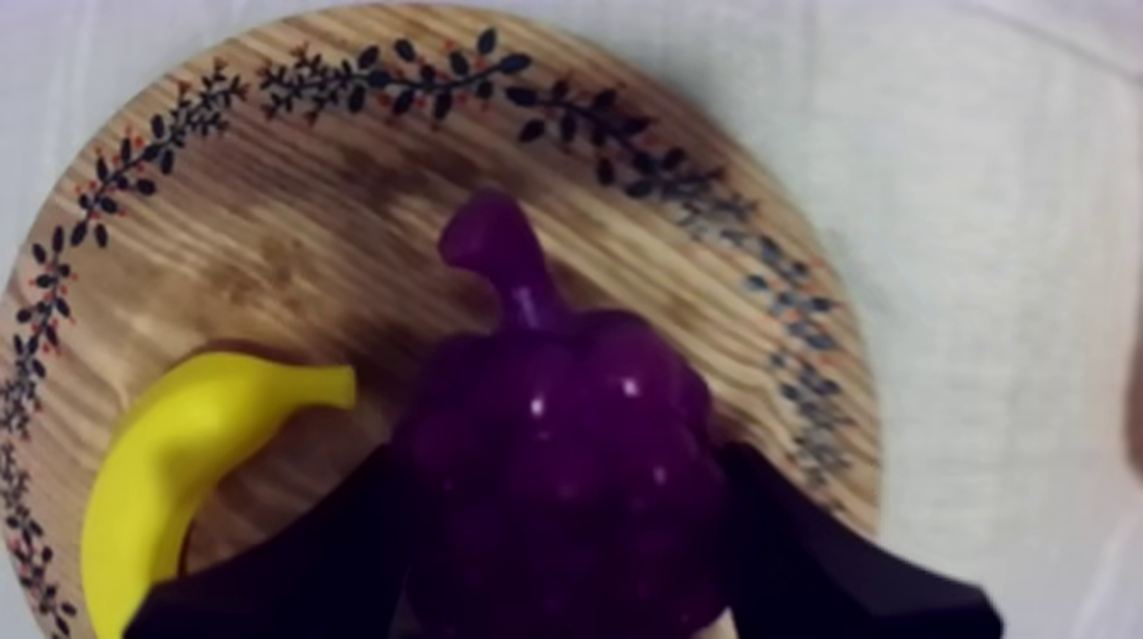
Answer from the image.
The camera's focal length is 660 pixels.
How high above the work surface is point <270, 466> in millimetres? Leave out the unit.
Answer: 0
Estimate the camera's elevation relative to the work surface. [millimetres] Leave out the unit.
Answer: 183
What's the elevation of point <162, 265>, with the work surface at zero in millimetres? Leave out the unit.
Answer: 0
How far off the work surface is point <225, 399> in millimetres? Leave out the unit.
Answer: 23
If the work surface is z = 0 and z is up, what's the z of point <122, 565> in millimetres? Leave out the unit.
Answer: 32
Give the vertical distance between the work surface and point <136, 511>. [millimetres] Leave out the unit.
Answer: 31
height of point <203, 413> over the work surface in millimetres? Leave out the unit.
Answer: 25
